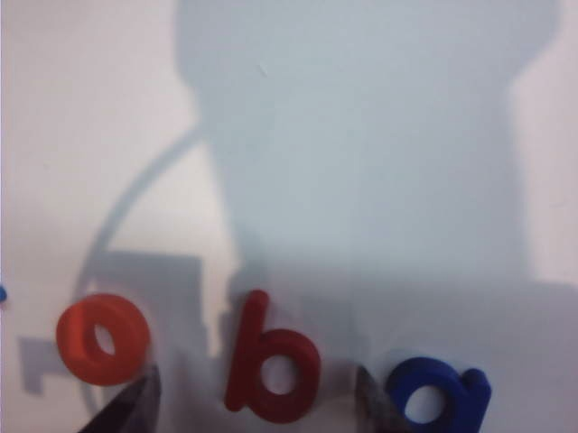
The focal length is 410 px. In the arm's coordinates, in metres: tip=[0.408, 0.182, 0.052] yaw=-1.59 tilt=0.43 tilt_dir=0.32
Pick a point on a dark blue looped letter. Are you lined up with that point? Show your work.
Dark blue looped letter: at (466, 392)
Spot straight below the gripper: (263, 358)
Offset right in the picture ≈ 0.049 m
Offset up in the picture ≈ -0.005 m
Picture right, in the arm's axes = (cos(yaw), sin(yaw)) = (cos(-1.59), sin(-1.59)) = (-0.019, -1.000)
Picture up, in the arm's axes = (-sin(yaw), cos(yaw)) = (1.000, -0.019)
Move = offset right * picture right + offset up * picture up = 0.049 * (-0.019, -1.000) + (-0.005) * (1.000, -0.019) = (-0.006, -0.049) m
Target = tip + move = (0.408, 0.182) + (-0.006, -0.049) = (0.402, 0.133) m
Length of the move = sqrt((-0.006)^2 + (-0.049)^2) = 0.049 m
Lined up (within 0.02 m)? 0.049 >= 0.02, so no
